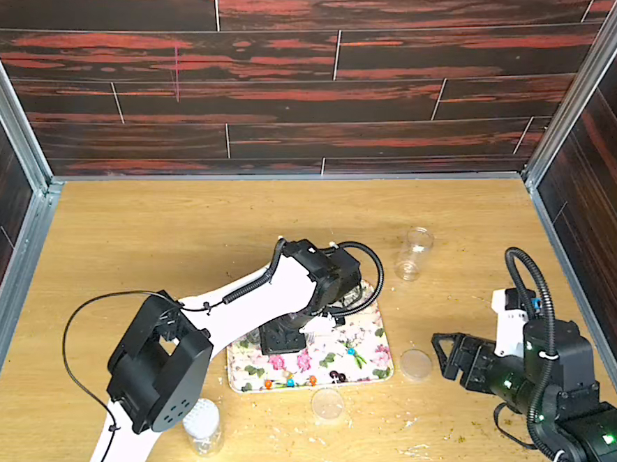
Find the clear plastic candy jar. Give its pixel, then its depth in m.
(417, 242), 0.998 m
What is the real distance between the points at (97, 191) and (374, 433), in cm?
80.5
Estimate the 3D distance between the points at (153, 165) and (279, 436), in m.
0.688
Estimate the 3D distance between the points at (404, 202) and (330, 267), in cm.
57.6
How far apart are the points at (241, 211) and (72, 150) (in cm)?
42.6
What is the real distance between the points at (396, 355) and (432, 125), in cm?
51.1
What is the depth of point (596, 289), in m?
1.027
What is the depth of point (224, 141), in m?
1.157
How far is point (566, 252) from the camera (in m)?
1.139
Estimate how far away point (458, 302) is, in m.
1.005
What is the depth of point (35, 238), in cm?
114.0
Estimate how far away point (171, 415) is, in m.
0.533
